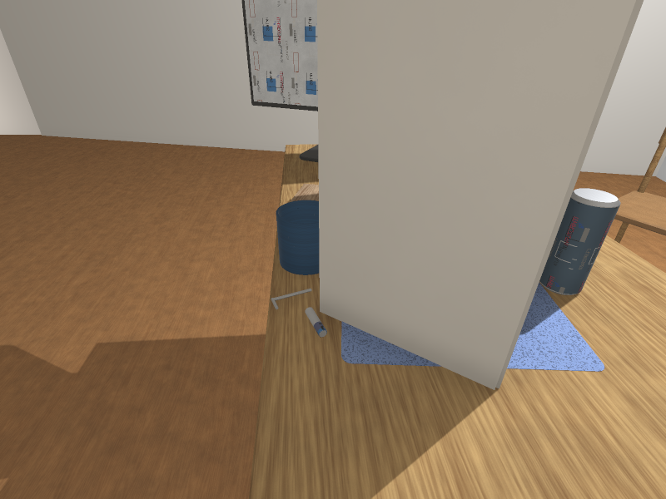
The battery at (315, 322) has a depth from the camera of 41.7 cm.
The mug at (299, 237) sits 48.5 cm from the camera.
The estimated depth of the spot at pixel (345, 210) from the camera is 35.9 cm.
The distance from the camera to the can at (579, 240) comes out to 44.0 cm.
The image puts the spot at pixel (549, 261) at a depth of 47.9 cm.
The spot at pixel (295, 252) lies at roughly 49.9 cm from the camera.
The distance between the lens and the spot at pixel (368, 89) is 29.3 cm.
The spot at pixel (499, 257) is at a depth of 29.2 cm.
